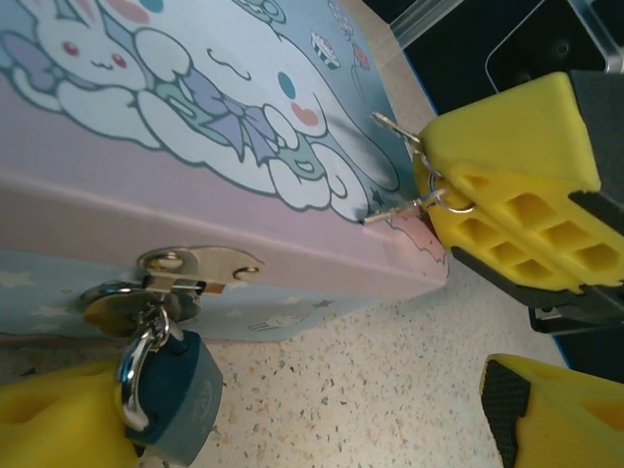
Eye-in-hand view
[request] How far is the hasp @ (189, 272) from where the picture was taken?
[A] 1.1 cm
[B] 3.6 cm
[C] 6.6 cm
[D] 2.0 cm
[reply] C
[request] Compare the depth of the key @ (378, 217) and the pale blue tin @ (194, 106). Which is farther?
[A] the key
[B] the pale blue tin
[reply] A
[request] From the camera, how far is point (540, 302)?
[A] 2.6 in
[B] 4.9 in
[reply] B
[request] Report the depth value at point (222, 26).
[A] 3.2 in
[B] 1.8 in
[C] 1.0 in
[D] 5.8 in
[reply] A
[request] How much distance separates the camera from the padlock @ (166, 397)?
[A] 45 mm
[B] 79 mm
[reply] B
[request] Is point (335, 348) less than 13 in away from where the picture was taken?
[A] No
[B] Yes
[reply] B
